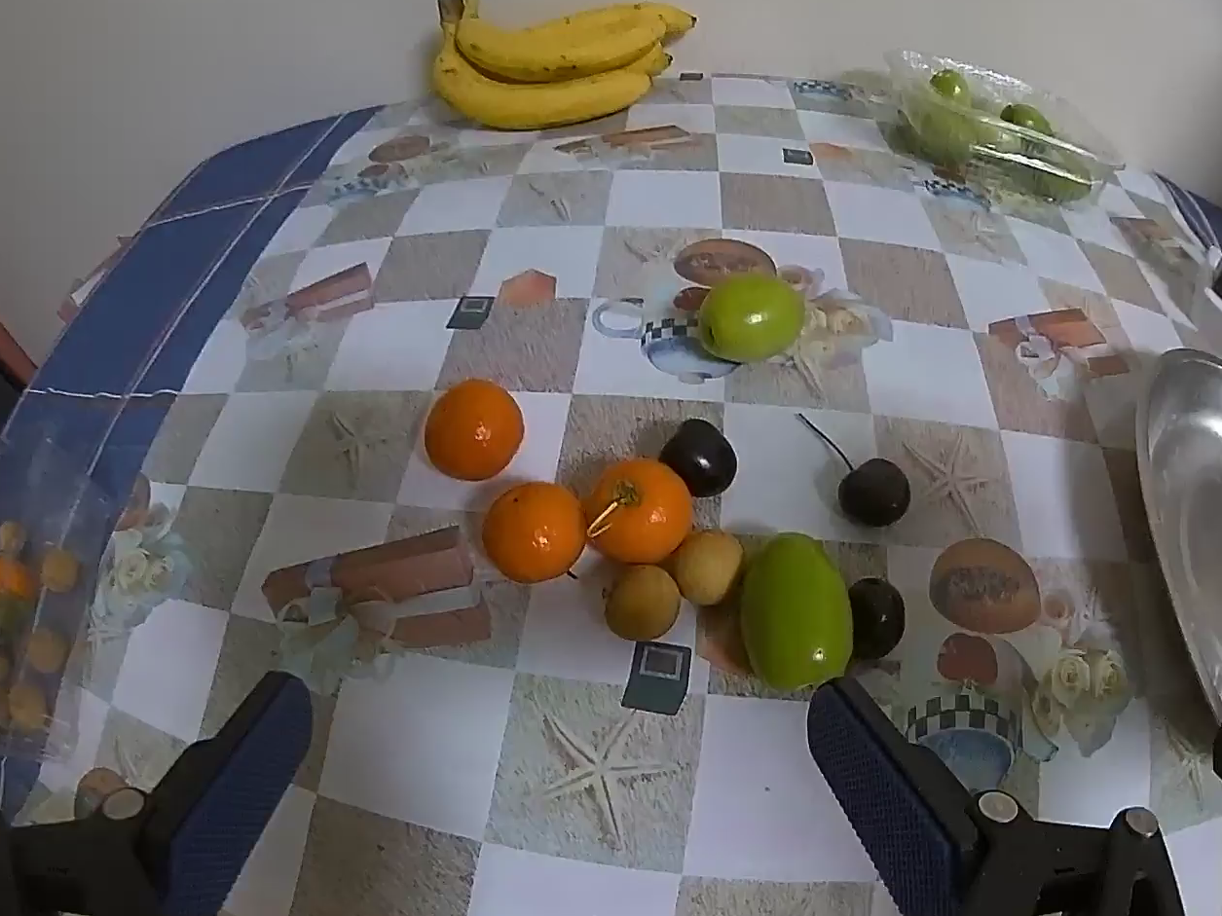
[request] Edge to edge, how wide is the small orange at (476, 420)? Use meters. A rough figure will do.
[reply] 0.04 m, roughly.
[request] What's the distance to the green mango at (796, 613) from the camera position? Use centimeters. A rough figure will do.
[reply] Around 17 cm.
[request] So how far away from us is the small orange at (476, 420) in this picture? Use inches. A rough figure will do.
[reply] That's 9 in.
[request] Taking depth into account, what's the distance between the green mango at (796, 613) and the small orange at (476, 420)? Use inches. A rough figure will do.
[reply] About 5 in, straight-line.
